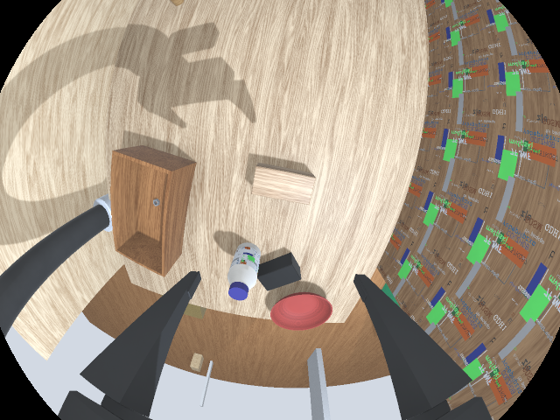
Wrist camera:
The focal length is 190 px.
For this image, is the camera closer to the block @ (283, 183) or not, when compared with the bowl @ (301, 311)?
yes

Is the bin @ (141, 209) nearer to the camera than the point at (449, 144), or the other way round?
The bin @ (141, 209) is in front.

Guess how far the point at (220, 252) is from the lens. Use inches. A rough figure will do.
Depth: 15 inches.

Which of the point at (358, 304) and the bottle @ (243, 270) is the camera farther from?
The more distant is the point at (358, 304).

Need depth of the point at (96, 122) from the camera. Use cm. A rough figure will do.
The depth is 29 centimeters.

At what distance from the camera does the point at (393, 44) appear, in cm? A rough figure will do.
It's roughly 21 centimeters from the lens.

